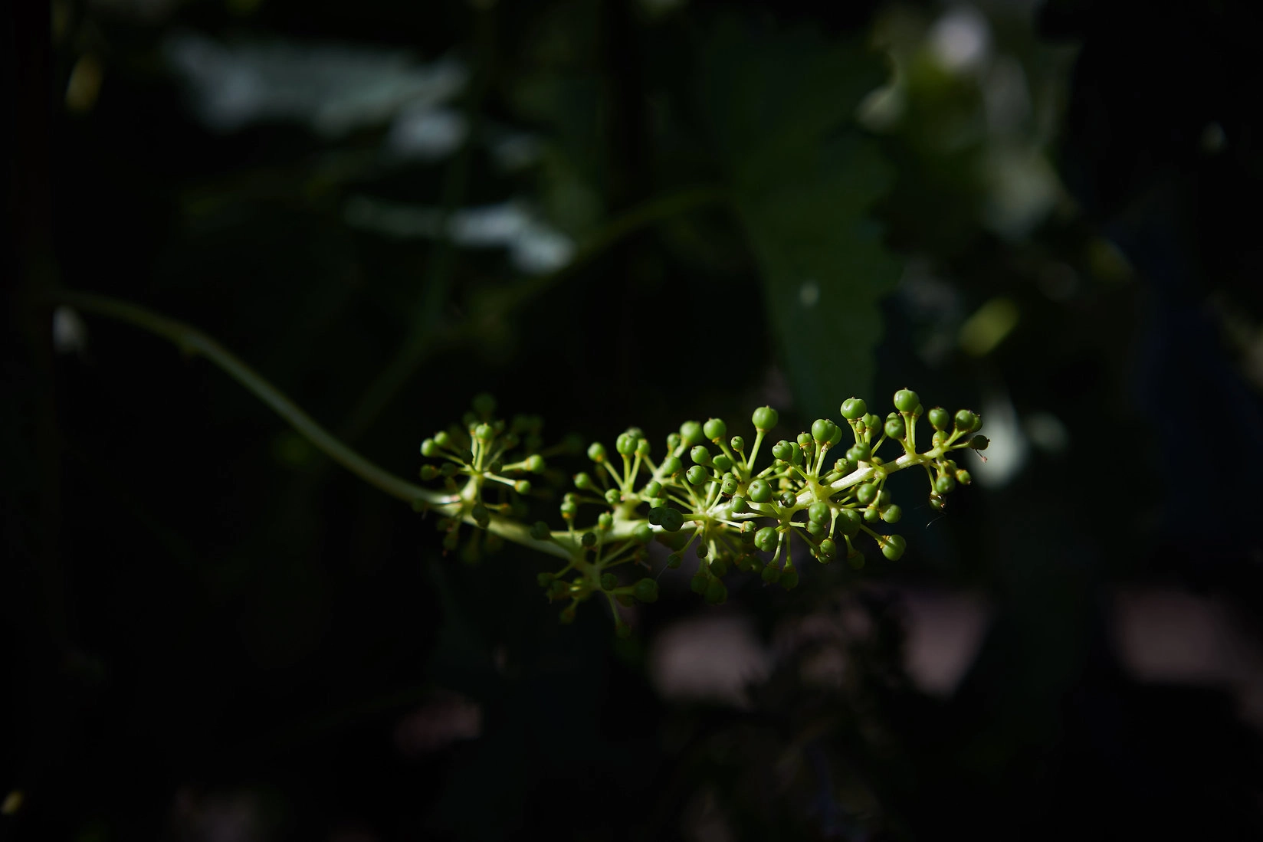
Which has the larger depth value, the sunlit grape bunch or the curved vine stem? Answer: The curved vine stem lies farther out.
Give the depth of the point at column 1060, row 672 relative to the camera. (Unit: cm) Answer: 27.9 cm from the camera.
Which of the blurred green leaf at column 806, row 194 or the point at column 1185, row 430 is the shorter distance from the camera? Answer: The closer one is the blurred green leaf at column 806, row 194.
From where this photo was taken, how far away is the point at column 1226, row 11 in cm? Answer: That's 22.5 cm.
Let me know the depth of the point at column 510, row 565. (Unit: cm) Answer: 23.5 cm or so.
I need the actual distance from the sunlit grape bunch at column 696, row 495 to the curved vine stem at column 257, row 387, not the on-screen one. (Unit: cm) Answer: They're about 7.8 cm apart.
How much distance lies between the point at column 510, row 565 and the blurred green leaf at column 806, row 194, point to point in cm? Answer: ~9.8 cm
